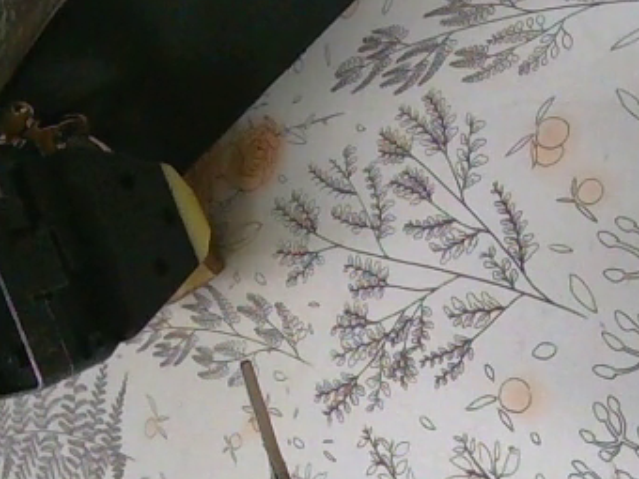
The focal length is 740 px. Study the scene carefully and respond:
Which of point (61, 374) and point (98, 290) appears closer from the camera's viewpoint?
point (61, 374)

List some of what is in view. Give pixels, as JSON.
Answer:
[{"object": "key", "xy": [265, 425]}]

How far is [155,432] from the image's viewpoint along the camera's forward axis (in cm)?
28.9

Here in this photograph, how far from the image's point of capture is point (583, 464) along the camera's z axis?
0.173 m

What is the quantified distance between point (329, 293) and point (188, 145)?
93mm

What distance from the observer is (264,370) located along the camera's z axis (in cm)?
25.3

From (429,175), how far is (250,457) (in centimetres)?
11.2

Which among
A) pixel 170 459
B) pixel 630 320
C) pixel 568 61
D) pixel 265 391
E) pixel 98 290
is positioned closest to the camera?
pixel 630 320

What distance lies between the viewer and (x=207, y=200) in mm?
296

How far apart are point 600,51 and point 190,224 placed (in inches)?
5.32

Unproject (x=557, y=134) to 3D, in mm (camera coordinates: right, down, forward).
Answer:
(63, -28, 196)

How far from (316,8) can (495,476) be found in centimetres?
16.1

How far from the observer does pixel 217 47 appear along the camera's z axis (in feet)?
0.818

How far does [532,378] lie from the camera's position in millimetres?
186

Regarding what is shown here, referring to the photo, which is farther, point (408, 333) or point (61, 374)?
point (408, 333)

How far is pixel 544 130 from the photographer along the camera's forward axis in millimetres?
199

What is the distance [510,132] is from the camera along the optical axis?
0.206 m

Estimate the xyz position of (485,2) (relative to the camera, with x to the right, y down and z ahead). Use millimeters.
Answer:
(49, -70, 221)
